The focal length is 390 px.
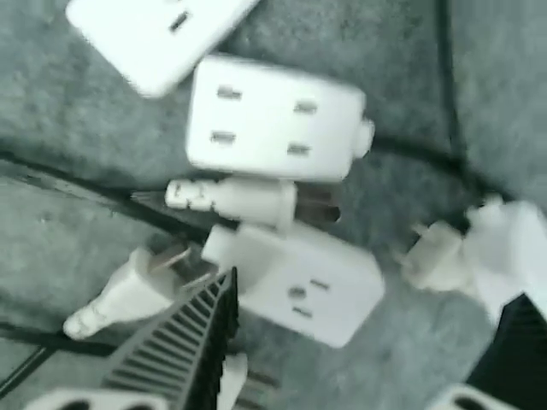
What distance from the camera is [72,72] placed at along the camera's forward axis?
102 mm

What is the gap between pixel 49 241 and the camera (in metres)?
0.114

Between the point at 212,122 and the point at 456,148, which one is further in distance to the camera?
the point at 456,148

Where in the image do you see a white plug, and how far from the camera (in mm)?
(244, 197), 113 mm

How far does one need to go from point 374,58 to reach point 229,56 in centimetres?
4.4

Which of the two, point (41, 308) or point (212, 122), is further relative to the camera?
point (41, 308)

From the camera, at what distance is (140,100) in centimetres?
10.7

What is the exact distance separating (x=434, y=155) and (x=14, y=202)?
12.9cm

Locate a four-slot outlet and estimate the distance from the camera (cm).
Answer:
[274,119], 9.9 cm

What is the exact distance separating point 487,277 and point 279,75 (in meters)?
0.094

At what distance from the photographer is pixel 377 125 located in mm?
122

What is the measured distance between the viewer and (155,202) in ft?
0.380

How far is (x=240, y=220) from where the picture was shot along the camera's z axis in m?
0.122

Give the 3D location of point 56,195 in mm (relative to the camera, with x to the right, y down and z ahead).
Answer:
(-61, -3, 110)

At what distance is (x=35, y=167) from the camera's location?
10.7cm

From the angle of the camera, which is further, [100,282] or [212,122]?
[100,282]

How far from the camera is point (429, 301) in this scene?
0.148 m

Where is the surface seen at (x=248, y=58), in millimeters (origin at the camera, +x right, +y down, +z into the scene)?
(-7, -42, 109)

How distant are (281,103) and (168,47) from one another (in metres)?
0.031

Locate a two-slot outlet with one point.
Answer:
[307,286]
